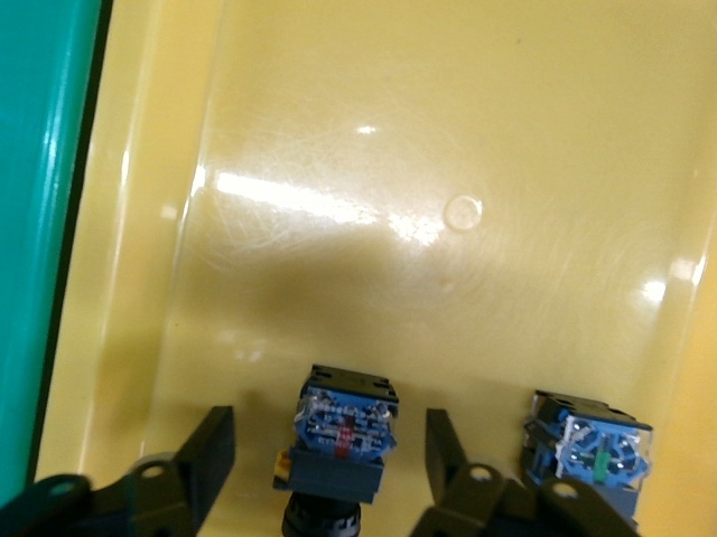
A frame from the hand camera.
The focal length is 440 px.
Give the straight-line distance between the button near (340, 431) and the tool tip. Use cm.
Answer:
1.1
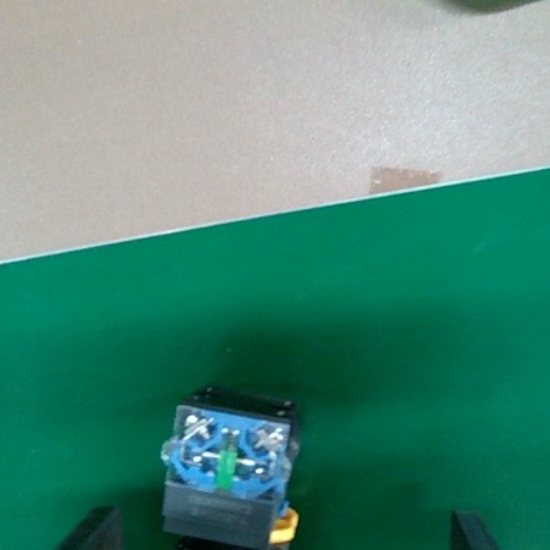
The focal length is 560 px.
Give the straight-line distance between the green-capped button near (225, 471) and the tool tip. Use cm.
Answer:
2.7
